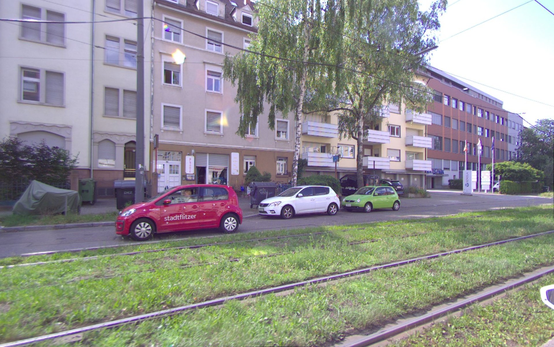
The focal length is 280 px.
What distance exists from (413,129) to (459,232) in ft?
109

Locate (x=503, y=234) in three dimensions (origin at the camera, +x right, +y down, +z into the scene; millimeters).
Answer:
(6096, 1527, 7726)

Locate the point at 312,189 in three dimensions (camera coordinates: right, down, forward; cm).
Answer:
(163, 66, 1380)

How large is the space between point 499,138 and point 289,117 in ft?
259

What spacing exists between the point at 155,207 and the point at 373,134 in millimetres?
27687

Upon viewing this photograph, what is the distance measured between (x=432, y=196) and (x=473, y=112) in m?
53.3

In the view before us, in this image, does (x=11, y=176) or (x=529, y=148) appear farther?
(x=529, y=148)

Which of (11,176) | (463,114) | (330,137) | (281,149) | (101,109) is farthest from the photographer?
(463,114)

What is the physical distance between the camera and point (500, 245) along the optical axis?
6260mm

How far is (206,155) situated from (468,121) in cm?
6587

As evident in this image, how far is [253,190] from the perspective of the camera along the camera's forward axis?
1528 centimetres

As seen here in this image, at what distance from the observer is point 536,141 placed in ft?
179

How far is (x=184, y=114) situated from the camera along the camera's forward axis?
22005 millimetres

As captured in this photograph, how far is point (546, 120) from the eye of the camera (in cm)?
5568

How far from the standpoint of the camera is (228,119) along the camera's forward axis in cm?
2380

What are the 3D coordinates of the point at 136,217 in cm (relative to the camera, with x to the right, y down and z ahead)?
(-372, 105, 744)

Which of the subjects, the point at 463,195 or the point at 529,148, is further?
the point at 529,148

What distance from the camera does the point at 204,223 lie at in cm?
826

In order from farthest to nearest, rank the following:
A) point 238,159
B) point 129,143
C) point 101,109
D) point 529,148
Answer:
point 529,148 → point 238,159 → point 129,143 → point 101,109

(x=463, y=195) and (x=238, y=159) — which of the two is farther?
(x=463, y=195)

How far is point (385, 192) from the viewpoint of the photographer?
16.5 meters

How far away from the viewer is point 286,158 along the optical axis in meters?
26.7

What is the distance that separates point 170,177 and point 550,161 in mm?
57904
